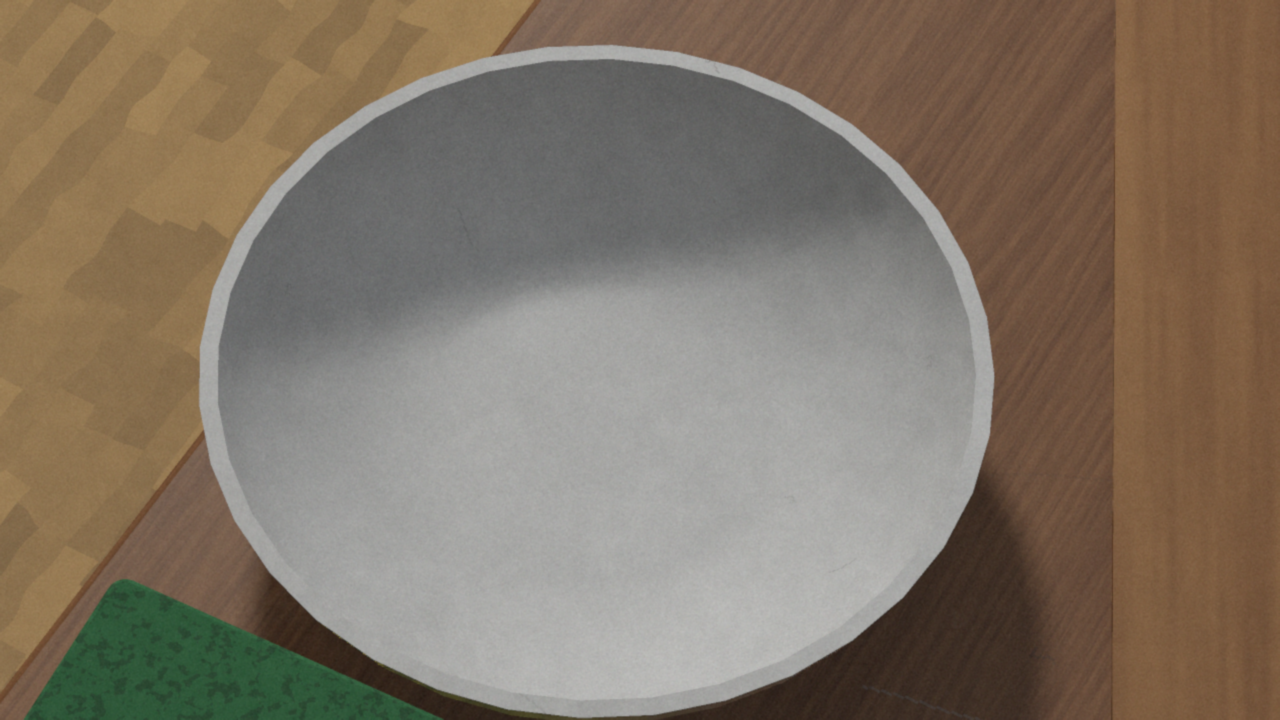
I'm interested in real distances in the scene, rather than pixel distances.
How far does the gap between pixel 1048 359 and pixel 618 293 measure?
7.7cm

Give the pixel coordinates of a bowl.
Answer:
(596, 382)

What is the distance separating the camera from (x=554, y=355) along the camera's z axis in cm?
61.5

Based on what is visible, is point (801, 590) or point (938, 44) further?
point (938, 44)

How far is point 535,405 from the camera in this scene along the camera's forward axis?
60.9 cm

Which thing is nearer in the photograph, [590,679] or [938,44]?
[590,679]

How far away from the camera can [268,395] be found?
59.3cm

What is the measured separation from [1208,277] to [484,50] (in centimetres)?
100.8

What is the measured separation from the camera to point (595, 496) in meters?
0.599

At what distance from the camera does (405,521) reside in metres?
0.596

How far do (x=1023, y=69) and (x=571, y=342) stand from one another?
10.5 cm

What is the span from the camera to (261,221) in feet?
1.951

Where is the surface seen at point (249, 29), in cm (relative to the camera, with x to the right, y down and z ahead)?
(-17.9, -15.2, 161.8)

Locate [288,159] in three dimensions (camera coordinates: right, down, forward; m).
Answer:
(-0.158, -0.090, 1.579)

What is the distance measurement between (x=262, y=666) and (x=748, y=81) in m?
0.140

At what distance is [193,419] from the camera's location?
59.24 inches

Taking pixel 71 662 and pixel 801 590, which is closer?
pixel 71 662

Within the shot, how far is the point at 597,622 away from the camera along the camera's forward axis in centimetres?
58.6
